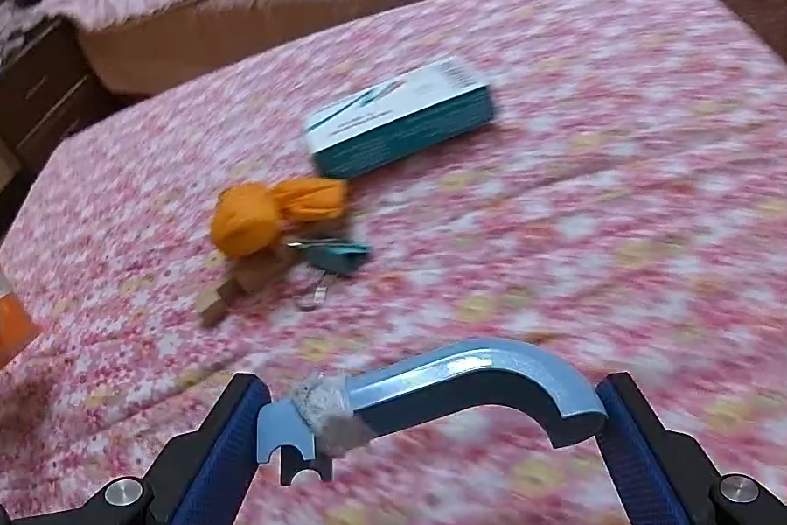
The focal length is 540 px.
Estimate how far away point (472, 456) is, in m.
0.16
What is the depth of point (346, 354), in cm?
19.2
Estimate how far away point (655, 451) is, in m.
0.08
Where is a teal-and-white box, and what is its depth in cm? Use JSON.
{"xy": [372, 128], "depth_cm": 23.9}
